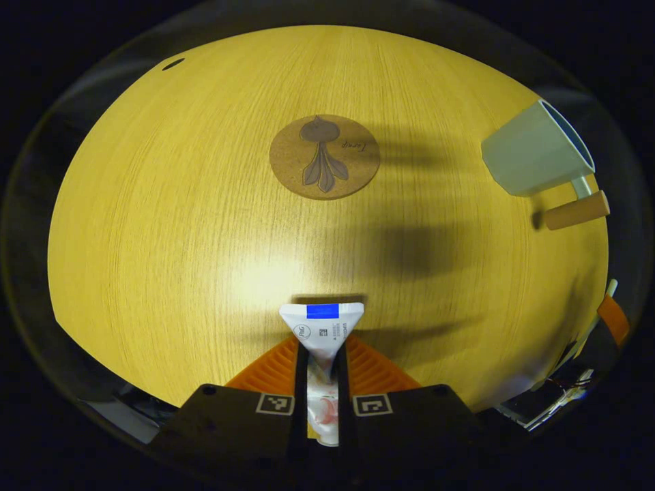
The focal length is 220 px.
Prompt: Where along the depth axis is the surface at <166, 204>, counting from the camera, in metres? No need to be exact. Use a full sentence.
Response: The distance between the lens and the surface at <166, 204> is 0.15 m.

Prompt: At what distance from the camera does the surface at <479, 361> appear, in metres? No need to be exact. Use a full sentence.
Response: The surface at <479, 361> has a depth from the camera of 0.14 m.

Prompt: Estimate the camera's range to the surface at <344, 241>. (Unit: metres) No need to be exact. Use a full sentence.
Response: The distance between the lens and the surface at <344, 241> is 0.15 m.

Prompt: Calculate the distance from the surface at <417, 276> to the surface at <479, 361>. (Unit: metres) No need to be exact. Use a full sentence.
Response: Going straight from the surface at <417, 276> to the surface at <479, 361> covers 0.13 m.

